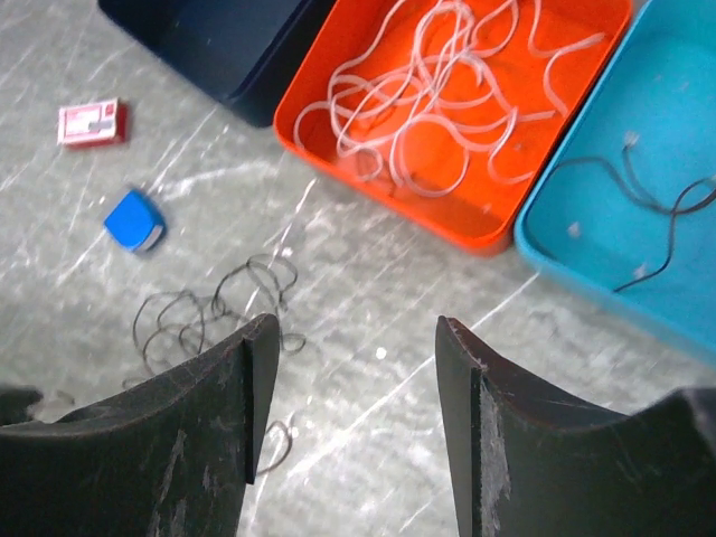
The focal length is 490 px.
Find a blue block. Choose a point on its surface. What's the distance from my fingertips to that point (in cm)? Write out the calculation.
Where the fingertips would meet: pixel (356, 327), depth ≈ 14.9 cm
Blue block: pixel (134, 224), depth ≈ 41.9 cm
Ahead = object depth - fingertip depth = 41.9 - 14.9 = 27.0 cm
Right of the fingertips ≈ -20.3 cm
Down from the fingertips ≈ -5.5 cm
Distance = √(ahead² + right² + down²) = √(27.0² + (-20.3)² + (-5.5)²) = 34.2 cm
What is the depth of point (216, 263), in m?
0.415
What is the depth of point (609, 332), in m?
0.321
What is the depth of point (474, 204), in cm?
35.4
